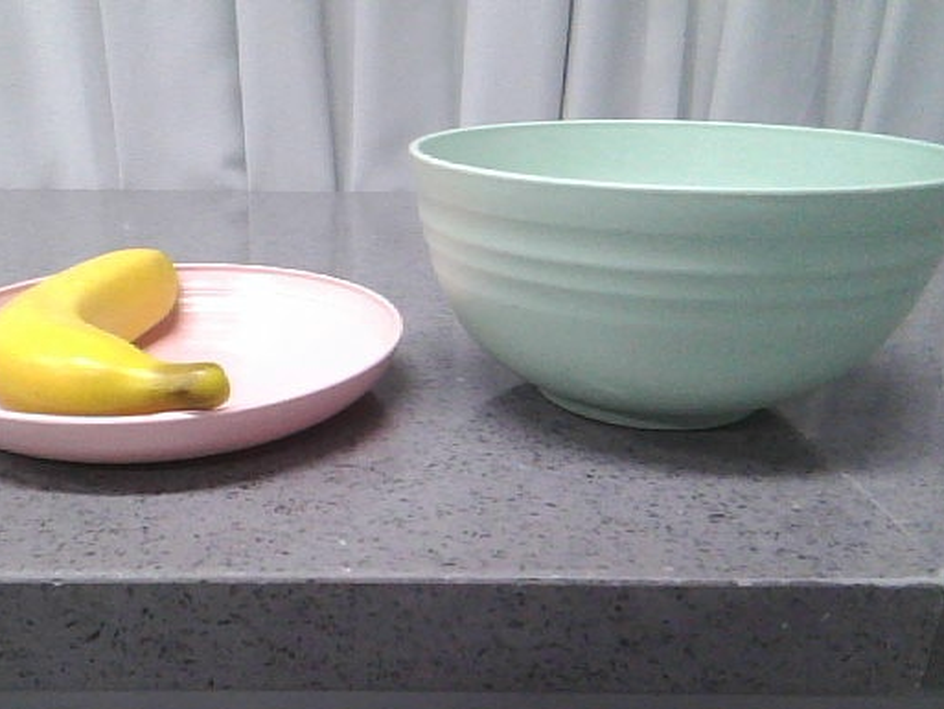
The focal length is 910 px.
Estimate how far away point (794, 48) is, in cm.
79.0
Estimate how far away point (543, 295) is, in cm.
28.9
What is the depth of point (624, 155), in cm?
43.3
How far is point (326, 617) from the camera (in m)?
0.26
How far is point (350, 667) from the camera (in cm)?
26.2
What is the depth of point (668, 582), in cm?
25.2
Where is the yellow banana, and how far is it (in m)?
(69, 345), 0.285 m
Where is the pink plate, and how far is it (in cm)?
(297, 341), 42.9 cm
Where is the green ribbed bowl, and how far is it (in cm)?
(637, 275), 27.0 cm
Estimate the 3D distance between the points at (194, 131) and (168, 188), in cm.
5.7
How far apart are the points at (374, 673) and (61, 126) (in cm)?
73.1
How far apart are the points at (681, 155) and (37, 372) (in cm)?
31.2
